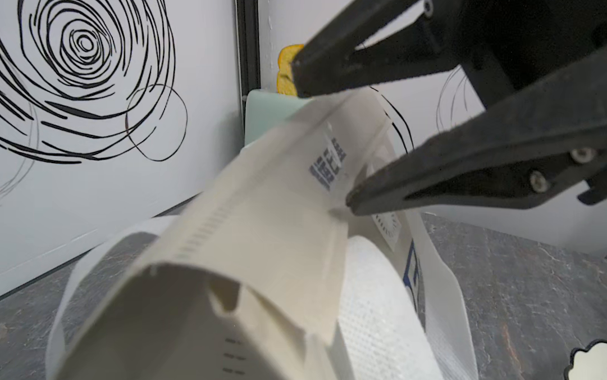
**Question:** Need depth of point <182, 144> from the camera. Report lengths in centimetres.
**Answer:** 72.4 cm.

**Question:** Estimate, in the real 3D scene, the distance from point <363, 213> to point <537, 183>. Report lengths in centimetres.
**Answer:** 6.2 cm.

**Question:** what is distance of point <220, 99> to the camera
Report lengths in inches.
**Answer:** 31.0 in.

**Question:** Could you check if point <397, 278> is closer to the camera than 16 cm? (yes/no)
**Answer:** Yes.

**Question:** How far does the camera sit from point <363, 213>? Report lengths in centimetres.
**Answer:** 10.9 cm.

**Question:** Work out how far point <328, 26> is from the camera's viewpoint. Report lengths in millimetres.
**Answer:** 111 mm.

